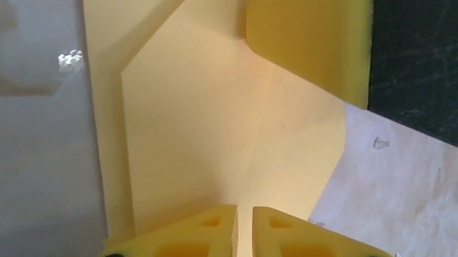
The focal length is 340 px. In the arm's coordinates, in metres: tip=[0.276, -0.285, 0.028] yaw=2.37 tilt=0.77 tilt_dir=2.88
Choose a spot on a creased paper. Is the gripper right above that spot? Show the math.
Creased paper: pixel (198, 122)
Going straight down, the gripper lands at: (219, 205)
Gap right in the picture ≈ -0.007 m
Gap up in the picture ≈ 0.026 m
Picture right, in the arm's axes = (cos(yaw), sin(yaw)) = (cos(2.37), sin(2.37)) = (-0.717, 0.697)
Picture up, in the arm's axes = (-sin(yaw), cos(yaw)) = (-0.697, -0.717)
Move = gap right * picture right + gap up * picture up = -0.007 * (-0.717, 0.697) + 0.026 * (-0.697, -0.717) = (-0.013, -0.024) m
New position = tip + move = (0.276, -0.285) + (-0.013, -0.024) = (0.263, -0.309) m
Length of the move = sqrt((-0.013)^2 + (-0.024)^2) = 0.027 m
Lined up (within 0.02 m)? 0.027 >= 0.02, so no
